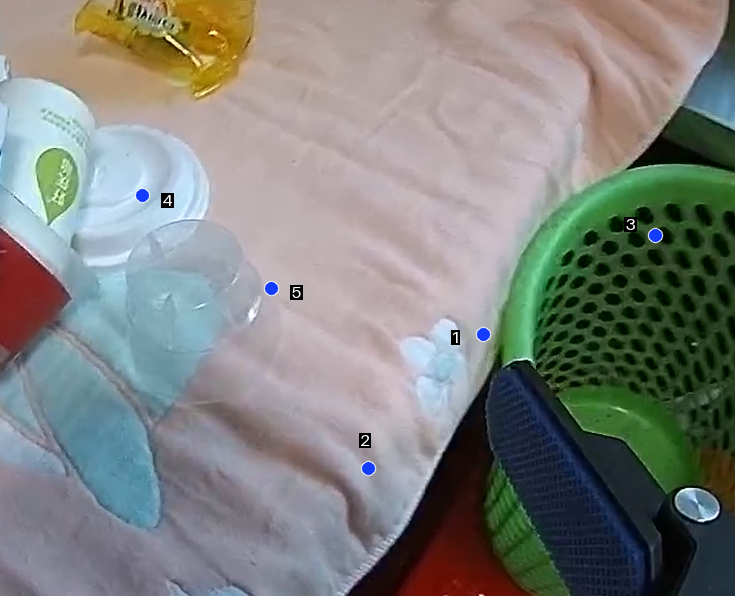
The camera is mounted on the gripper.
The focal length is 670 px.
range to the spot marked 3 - 412 millimeters
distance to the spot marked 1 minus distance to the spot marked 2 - 56 millimeters
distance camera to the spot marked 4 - 292 millimeters
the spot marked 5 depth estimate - 285 millimeters
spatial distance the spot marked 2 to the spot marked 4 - 159 millimeters
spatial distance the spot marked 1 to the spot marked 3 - 183 millimeters
